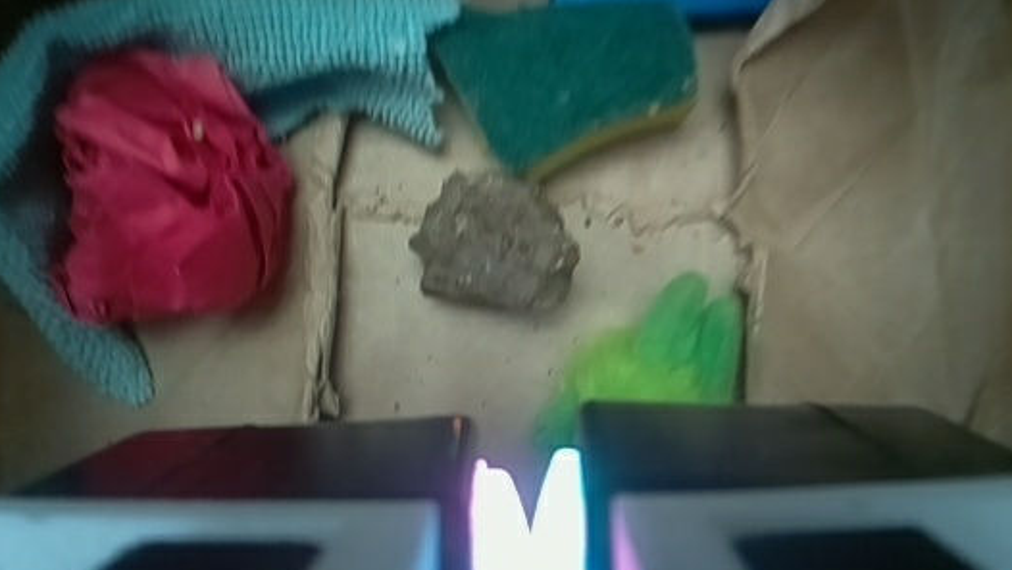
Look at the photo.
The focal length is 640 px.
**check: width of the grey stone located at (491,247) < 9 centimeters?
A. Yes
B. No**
A.

